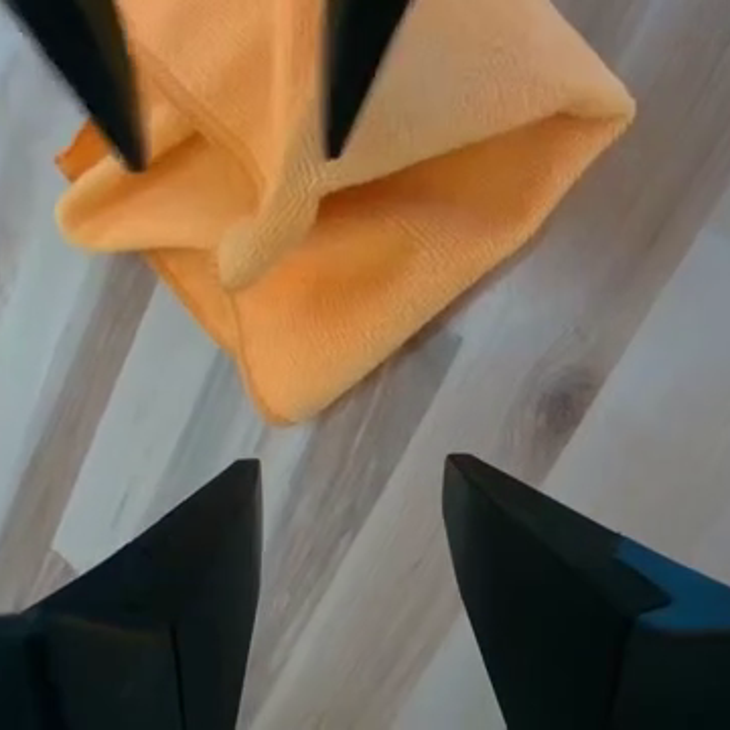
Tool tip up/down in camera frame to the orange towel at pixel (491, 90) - up
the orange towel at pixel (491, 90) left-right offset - 4.5 cm to the right
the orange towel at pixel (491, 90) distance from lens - 17.7 cm
